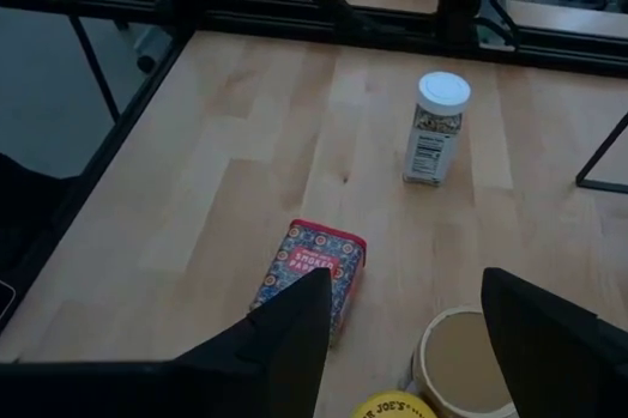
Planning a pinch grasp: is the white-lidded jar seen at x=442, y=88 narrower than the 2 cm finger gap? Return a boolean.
False
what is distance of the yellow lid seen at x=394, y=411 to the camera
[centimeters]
Roughly 18.3 cm.
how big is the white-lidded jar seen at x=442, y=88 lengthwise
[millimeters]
Roughly 107 mm.
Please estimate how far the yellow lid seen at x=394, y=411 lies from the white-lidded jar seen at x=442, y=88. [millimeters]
Roughly 254 mm.
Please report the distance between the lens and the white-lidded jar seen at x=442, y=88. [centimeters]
Roughly 33.0 cm.
